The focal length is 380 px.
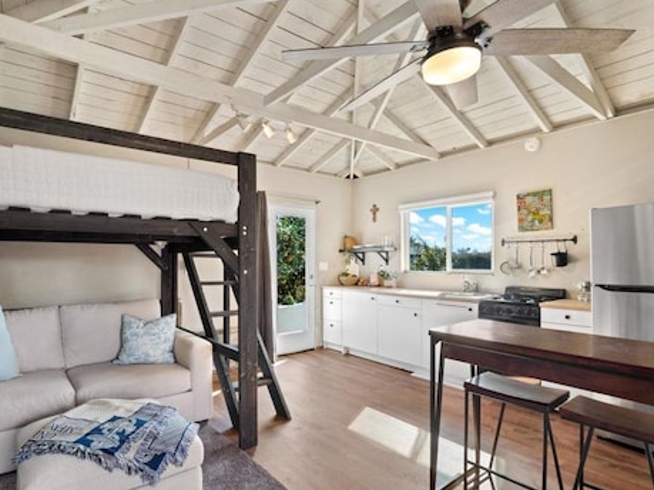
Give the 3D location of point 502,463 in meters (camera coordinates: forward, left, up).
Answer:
(2.54, -1.11, -1.41)

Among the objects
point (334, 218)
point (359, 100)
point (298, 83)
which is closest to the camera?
point (359, 100)

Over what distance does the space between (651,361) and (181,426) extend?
2.12m

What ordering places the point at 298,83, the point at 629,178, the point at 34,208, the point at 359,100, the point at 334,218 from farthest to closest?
1. the point at 334,218
2. the point at 629,178
3. the point at 298,83
4. the point at 359,100
5. the point at 34,208

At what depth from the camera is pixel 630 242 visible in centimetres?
291

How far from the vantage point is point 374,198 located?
5.80 meters

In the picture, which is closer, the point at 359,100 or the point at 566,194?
the point at 359,100

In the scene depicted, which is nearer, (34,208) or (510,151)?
(34,208)

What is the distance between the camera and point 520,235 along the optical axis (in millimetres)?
4396

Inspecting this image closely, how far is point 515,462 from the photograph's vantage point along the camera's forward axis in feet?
8.38

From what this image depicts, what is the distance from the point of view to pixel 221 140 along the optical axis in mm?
4452

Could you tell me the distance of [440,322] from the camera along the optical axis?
13.6 ft

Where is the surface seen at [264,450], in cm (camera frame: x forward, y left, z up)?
(253, 45, -143)

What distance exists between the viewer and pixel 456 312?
13.3 ft

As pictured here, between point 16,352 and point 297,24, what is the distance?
338 centimetres

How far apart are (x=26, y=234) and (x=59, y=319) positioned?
2.48 ft

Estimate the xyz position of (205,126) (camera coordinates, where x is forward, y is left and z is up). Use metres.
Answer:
(3.93, 1.30, 1.26)

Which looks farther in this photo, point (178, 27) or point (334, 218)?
point (334, 218)

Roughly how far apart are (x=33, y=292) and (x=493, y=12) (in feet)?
12.7

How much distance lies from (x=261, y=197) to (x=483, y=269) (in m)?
2.76

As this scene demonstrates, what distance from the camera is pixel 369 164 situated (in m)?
5.67

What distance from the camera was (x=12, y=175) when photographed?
1.77m

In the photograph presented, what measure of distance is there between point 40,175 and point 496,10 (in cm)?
224
